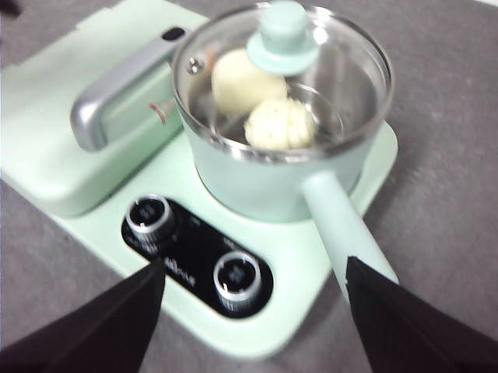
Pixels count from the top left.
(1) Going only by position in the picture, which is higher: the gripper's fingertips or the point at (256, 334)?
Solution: The gripper's fingertips
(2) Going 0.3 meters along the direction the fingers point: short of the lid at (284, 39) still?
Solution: No
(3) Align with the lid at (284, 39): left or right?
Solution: Right
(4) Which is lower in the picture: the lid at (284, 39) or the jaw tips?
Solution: The jaw tips
